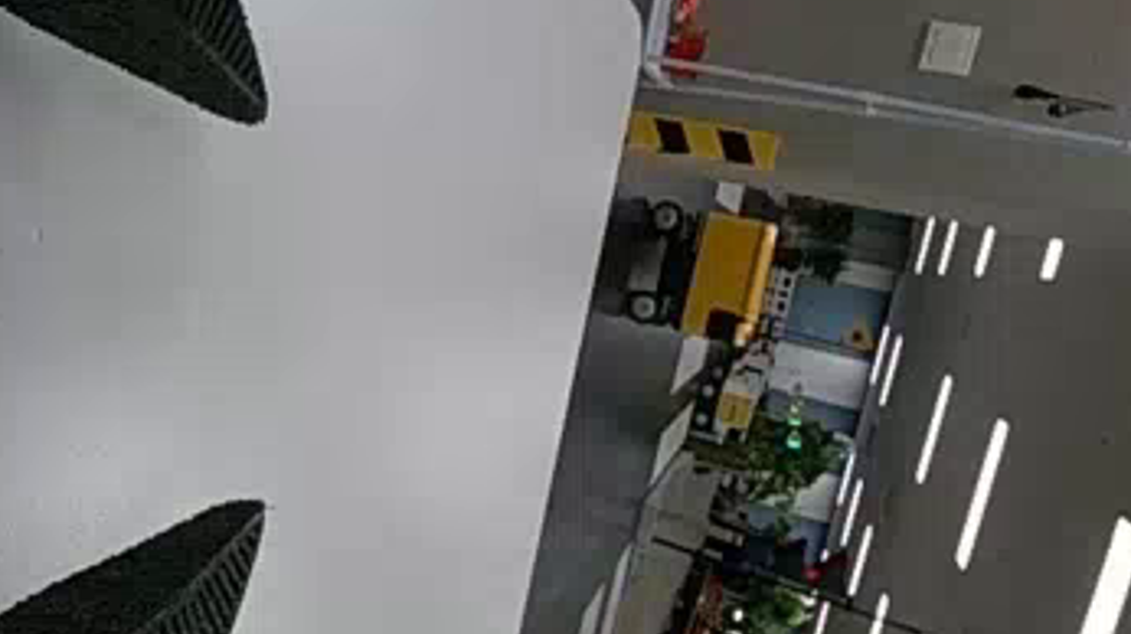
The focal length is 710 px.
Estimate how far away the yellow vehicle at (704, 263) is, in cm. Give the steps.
Real span ≈ 69.6 cm
Endpoints: (689, 331), (716, 213)
Apparent span = √((716 - 689)² + (331 - 213)²) = 121 px
Depth = focal length × real span / apparent span = 710 × 69.6 / 121 = 408.4 cm
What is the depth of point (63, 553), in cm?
19.2
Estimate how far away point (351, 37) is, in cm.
25.3
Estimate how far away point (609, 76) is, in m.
0.52
